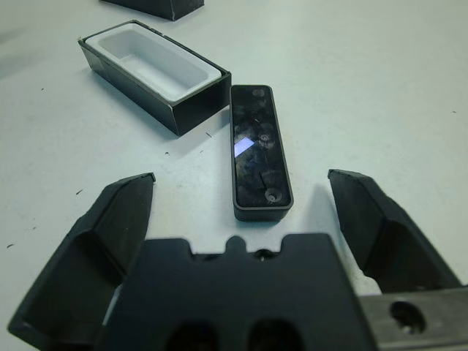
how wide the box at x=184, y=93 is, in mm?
51 mm

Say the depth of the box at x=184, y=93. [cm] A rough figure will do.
12 cm

